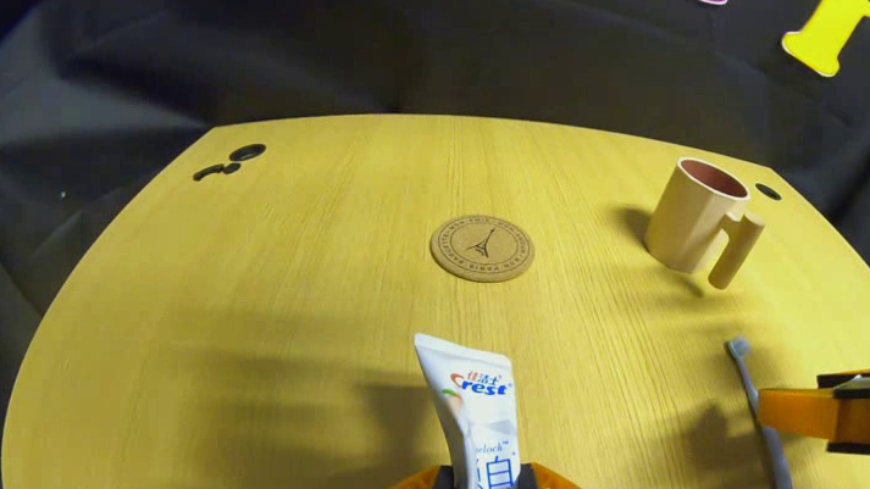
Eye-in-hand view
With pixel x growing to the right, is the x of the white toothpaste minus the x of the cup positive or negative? Negative
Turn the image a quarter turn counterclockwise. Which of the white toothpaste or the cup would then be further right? The white toothpaste
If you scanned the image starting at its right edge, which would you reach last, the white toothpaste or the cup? The white toothpaste
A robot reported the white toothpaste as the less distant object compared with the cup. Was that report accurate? Yes
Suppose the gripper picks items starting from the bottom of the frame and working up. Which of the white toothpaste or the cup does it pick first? The white toothpaste
